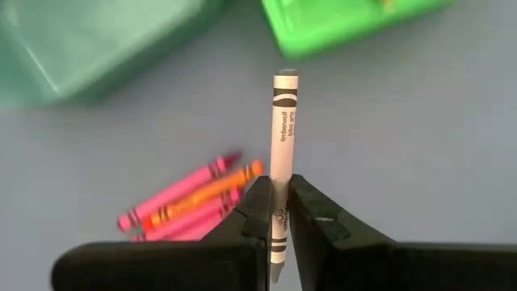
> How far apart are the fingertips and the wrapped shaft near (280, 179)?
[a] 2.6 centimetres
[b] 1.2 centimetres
[b] 1.2 centimetres
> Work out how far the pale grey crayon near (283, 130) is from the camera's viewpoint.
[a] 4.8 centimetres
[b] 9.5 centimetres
[b] 9.5 centimetres
